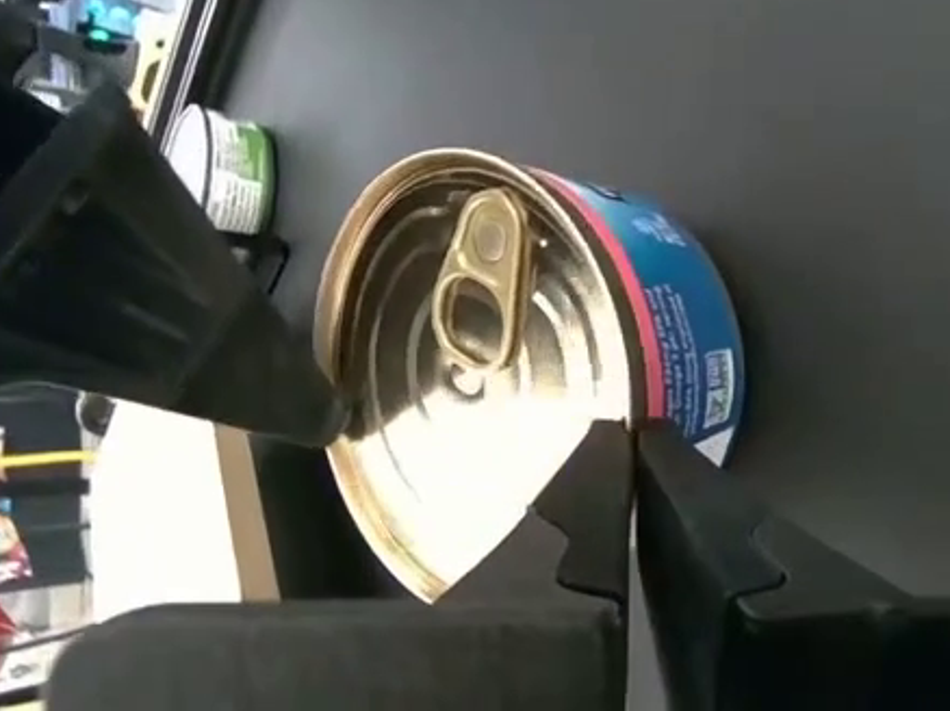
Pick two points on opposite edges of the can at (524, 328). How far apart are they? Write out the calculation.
Actual span ≈ 8.6 cm
Edge pixels: (354, 409), (699, 246)
Apparent span = √((699 − 354)² + (409 − 246)²) = 382 px
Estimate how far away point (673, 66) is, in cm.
16.9
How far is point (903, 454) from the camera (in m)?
0.121
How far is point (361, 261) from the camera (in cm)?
15.5
